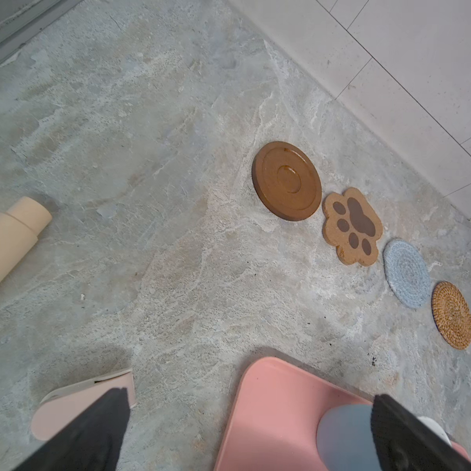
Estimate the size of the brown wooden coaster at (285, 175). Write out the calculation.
True size ≈ 10.9 cm
Edge pixels: (262, 147), (310, 215)
Apparent size = sqrt((310 - 262)^2 + (215 - 147)^2) = 83 px
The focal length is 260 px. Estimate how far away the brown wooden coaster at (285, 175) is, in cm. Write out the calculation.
Depth = focal length * true size / apparent size = 260 * 10.9 / 83 = 34.1 cm
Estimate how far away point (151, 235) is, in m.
0.268
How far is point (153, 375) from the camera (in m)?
0.235
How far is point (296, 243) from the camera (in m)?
0.351
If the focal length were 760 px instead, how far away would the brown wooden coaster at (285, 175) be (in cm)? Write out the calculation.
Depth = focal length * true size / apparent size = 760 * 10.9 / 83 = 99.8 cm
